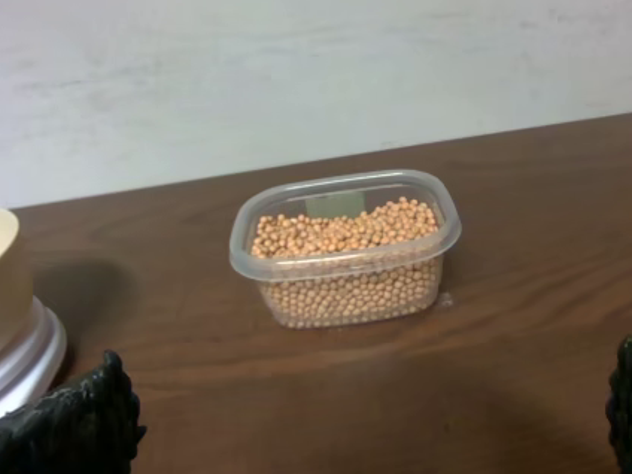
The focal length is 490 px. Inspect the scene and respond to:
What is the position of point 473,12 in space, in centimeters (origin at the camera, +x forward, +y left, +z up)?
(52.3, -17.7, 25.3)

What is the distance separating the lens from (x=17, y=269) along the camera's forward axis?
1.081 feet

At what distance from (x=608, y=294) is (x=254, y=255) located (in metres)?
0.26

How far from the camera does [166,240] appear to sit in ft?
1.67

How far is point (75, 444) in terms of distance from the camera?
0.08m

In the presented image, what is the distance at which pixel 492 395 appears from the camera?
0.28 metres

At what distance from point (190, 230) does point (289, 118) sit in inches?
7.14

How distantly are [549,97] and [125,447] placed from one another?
61.9 centimetres

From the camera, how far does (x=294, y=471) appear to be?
26.6 centimetres

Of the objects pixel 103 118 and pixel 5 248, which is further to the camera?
pixel 103 118

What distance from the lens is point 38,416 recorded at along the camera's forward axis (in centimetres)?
8.0

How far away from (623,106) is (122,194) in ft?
2.12

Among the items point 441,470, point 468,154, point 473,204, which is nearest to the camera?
point 441,470

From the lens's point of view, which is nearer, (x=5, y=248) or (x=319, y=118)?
(x=5, y=248)

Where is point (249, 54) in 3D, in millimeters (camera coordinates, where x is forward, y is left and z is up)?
(545, 73, 204)

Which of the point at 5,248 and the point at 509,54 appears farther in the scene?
the point at 509,54

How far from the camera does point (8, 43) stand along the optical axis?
1.763 ft

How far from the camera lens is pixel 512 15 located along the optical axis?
52.5 cm

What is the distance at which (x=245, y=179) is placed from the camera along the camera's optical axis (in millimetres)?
604

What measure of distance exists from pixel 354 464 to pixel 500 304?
158 millimetres

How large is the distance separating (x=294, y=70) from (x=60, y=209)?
1.090ft

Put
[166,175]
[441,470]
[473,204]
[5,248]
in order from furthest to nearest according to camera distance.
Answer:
[166,175] > [473,204] > [5,248] > [441,470]

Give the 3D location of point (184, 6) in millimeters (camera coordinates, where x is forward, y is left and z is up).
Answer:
(519, 138, 244)
